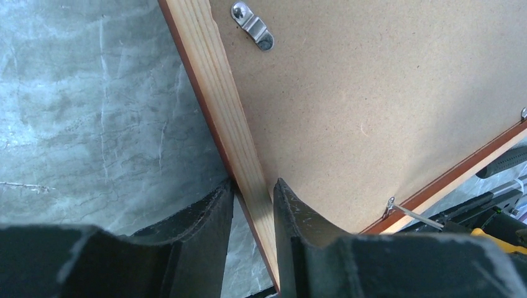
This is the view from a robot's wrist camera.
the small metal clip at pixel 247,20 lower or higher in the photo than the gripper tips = higher
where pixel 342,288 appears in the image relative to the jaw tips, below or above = below
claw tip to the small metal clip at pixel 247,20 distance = 81 mm
